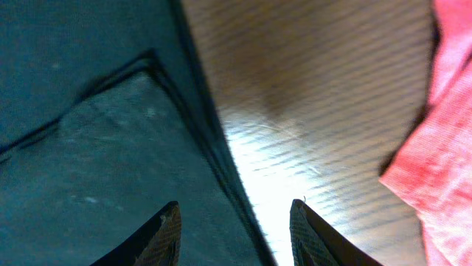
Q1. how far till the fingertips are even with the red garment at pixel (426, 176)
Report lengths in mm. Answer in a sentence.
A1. In the gripper's forward direction, the gap from the tips to the red garment measures 23 millimetres.

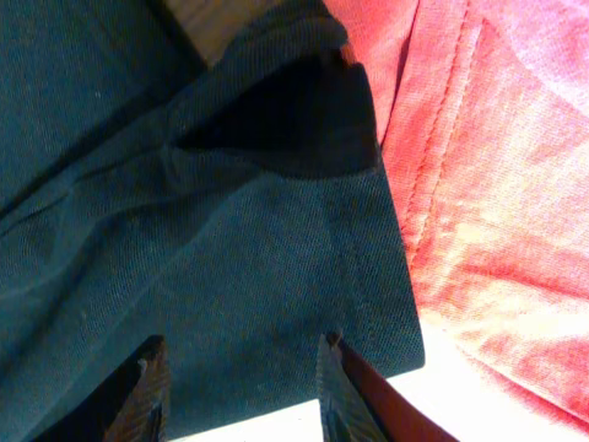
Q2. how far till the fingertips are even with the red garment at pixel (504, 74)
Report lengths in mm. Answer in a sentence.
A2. In the gripper's forward direction, the gap from the tips to the red garment measures 40 millimetres.

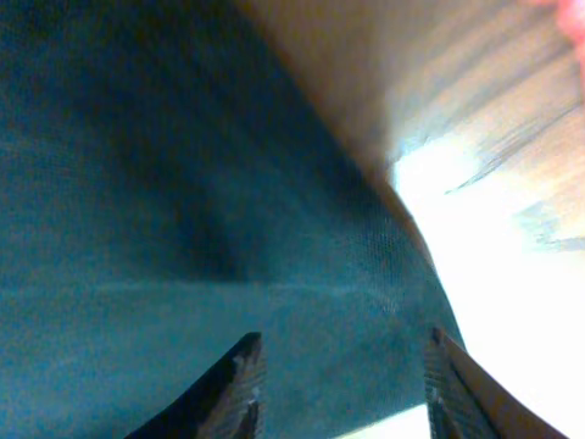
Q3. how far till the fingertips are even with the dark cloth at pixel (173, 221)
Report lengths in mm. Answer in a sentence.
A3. In the gripper's forward direction, the gap from the tips to the dark cloth measures 29 millimetres.

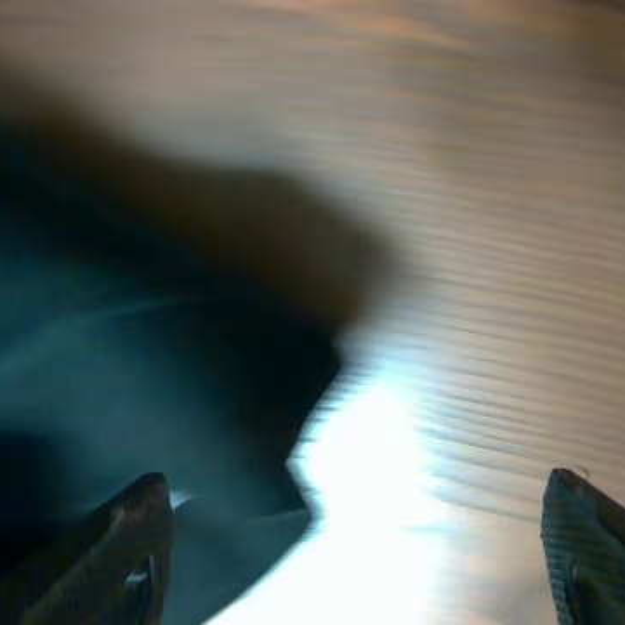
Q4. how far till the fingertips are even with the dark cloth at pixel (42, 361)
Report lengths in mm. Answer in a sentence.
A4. In the gripper's forward direction, the gap from the tips to the dark cloth measures 86 millimetres.

